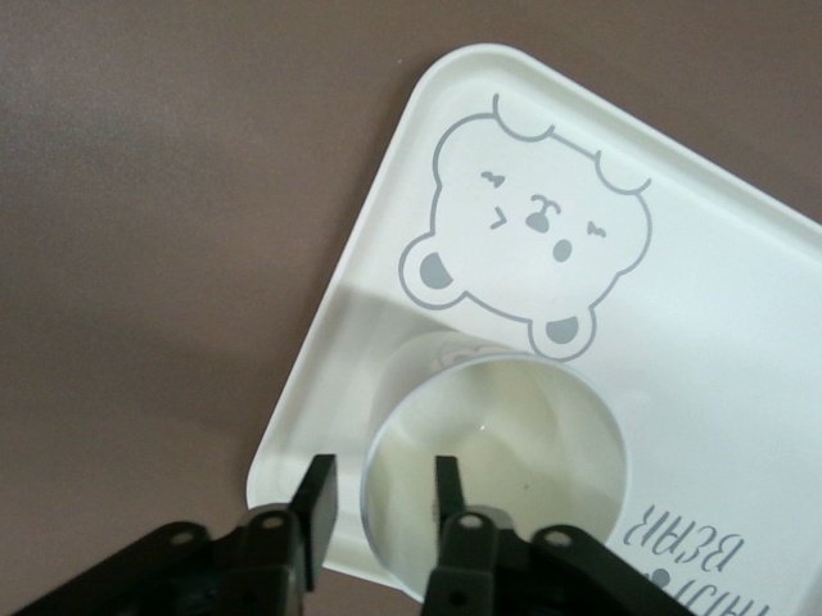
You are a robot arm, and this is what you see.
[request] Should the gripper go up or down in the onboard camera view so it's aimed squarely at the tray near (721, 359)?
[reply] Up
[request] State whether the tray near (721, 359) appears left or right of the gripper.
[reply] Right
[request] How far must the end effector move forward until its tips are level with the tray near (721, 359) in cm?
[reply] 6.6 cm
